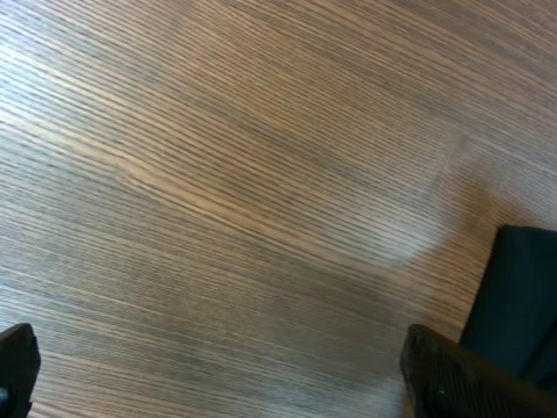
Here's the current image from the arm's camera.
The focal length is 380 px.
To line the gripper up with the black fabric @ <528, 331>, it needs to move 7 inches right.
Measured along the approach axis, the fingertips are short of the black fabric @ <528, 331> by 4 inches.
